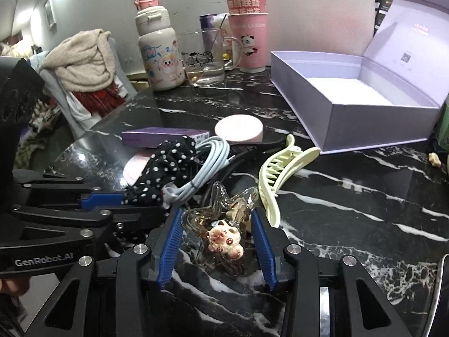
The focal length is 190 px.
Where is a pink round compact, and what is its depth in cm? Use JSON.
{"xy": [236, 128], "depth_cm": 19.6}
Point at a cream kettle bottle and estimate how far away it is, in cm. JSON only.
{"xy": [157, 41], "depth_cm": 30.0}
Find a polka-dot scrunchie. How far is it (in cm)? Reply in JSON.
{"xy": [170, 164], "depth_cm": 13.8}
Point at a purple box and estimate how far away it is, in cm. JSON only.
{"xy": [150, 137], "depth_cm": 18.5}
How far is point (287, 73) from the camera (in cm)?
24.1
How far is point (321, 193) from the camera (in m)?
0.147
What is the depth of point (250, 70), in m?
0.383
